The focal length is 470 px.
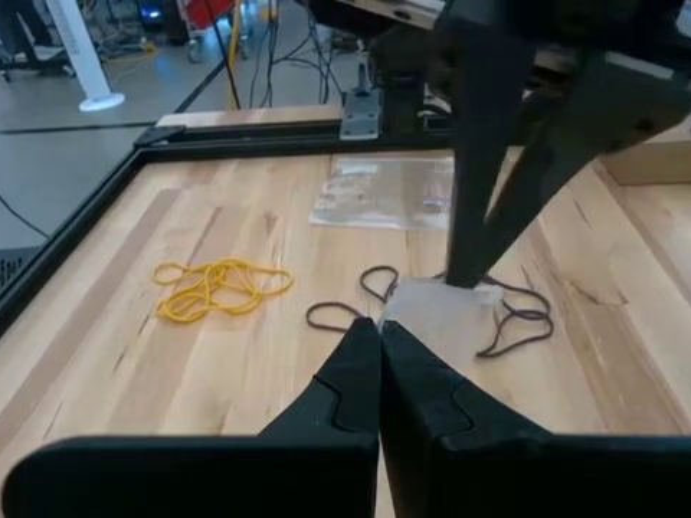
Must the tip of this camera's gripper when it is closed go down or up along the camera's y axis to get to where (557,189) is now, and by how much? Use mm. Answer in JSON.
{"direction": "up", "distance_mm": 41}

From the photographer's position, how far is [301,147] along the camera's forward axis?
630mm

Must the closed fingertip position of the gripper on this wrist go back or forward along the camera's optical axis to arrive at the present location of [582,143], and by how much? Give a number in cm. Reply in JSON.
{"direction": "forward", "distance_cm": 2.7}

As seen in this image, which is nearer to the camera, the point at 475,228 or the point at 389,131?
the point at 475,228

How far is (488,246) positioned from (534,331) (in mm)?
251

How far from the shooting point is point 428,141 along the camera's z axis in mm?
612

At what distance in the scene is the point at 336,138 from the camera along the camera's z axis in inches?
24.80

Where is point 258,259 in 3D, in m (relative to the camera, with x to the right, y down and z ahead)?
(-0.087, 0.001, 0.462)

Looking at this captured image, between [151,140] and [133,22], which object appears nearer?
[151,140]

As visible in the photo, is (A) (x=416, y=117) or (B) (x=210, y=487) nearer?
(B) (x=210, y=487)

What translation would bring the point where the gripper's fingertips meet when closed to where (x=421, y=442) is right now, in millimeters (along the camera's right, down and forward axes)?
(3, 6, -43)

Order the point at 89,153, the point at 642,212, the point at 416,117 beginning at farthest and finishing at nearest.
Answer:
1. the point at 89,153
2. the point at 416,117
3. the point at 642,212

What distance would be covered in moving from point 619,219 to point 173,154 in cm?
55.6

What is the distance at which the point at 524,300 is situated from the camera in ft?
1.286

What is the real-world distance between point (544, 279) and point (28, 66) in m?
4.535

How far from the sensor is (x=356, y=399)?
67 mm

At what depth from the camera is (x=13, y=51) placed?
361.5cm

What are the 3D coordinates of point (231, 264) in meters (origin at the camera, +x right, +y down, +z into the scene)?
(-0.113, 0.005, 0.457)

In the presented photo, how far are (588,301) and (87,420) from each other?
1.306ft

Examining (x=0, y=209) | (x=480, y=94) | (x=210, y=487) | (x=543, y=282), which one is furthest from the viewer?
(x=0, y=209)

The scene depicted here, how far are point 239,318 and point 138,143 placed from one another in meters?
0.393

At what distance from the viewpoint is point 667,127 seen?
13.3 cm

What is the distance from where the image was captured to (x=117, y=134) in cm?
272.8

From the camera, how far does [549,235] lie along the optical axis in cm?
45.8

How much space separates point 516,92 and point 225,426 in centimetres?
28.0

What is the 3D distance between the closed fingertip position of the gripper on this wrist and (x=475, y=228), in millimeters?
55

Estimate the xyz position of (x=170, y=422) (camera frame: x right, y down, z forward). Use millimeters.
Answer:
(-124, 115, 324)
